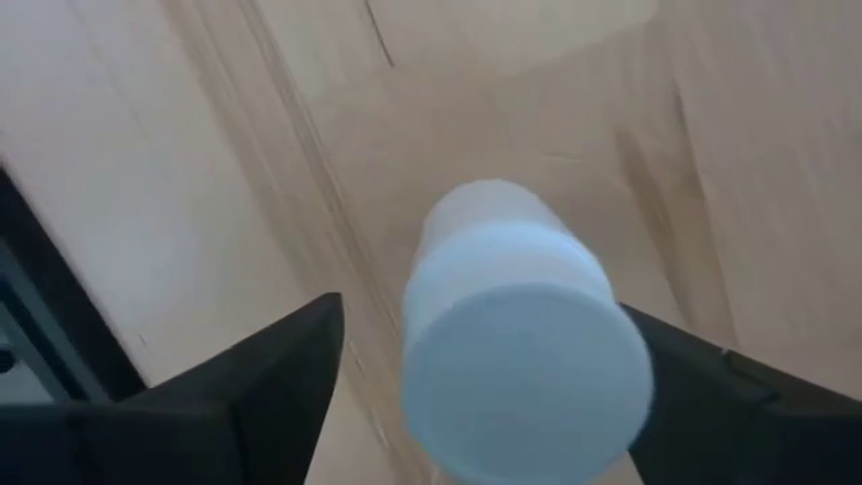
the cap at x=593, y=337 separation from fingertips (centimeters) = 4.9
